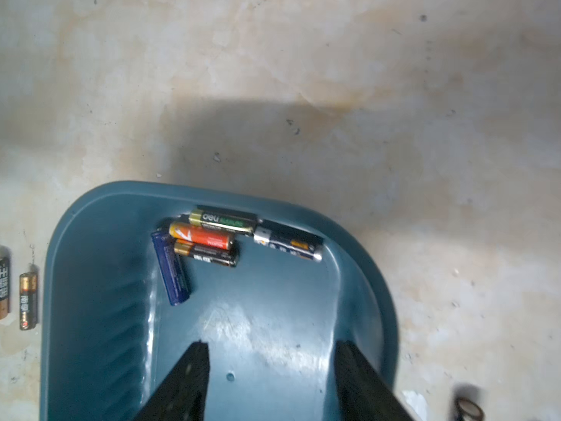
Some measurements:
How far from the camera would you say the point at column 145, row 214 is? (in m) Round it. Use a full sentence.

The z-distance from the camera to the point at column 145, row 214 is 0.15 m.

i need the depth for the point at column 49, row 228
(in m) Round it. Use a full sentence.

The camera is separated from the point at column 49, row 228 by 0.19 m.

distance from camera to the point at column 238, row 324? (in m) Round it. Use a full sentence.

From the lens, the point at column 238, row 324 is about 0.17 m away.

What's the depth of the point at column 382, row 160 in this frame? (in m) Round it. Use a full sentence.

The point at column 382, row 160 has a depth from the camera of 0.16 m.

